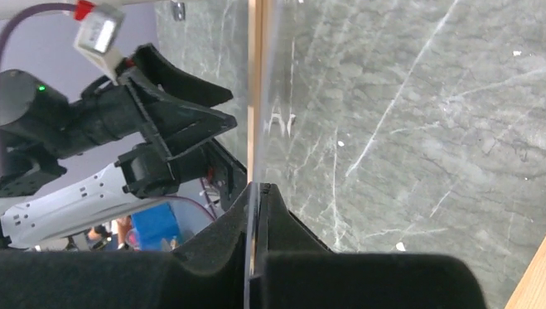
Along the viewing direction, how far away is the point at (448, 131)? Roughly 9.6 inches.
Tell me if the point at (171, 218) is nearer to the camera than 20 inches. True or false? false
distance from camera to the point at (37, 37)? 27.3 inches or so.
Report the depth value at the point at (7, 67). It's about 27.2 inches away.
